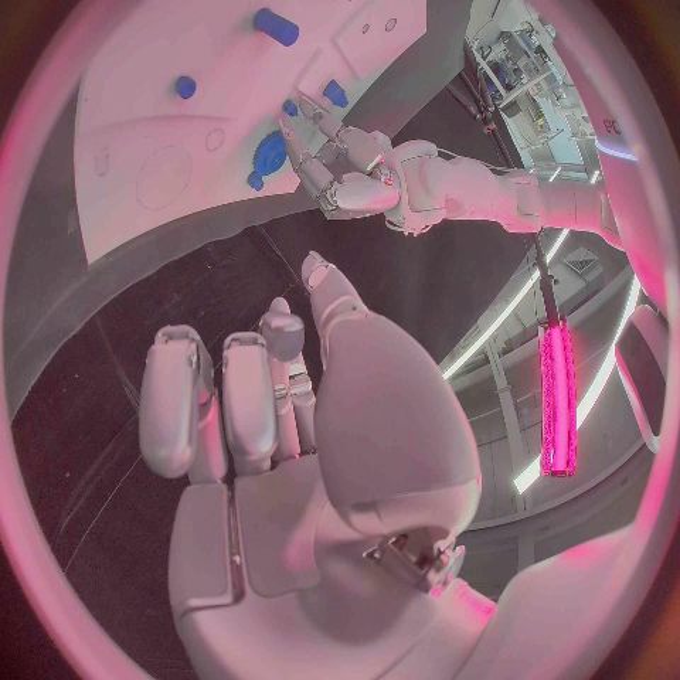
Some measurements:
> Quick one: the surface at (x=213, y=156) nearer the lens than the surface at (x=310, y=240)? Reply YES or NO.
YES
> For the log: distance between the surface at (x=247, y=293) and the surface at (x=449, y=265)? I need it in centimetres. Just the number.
104.6
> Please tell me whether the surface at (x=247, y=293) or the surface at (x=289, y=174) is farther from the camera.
surface at (x=247, y=293)
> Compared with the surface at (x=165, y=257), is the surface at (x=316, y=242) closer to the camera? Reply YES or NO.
NO
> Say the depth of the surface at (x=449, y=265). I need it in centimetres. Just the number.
92.3
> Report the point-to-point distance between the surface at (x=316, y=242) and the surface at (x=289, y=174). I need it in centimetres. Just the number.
59.2
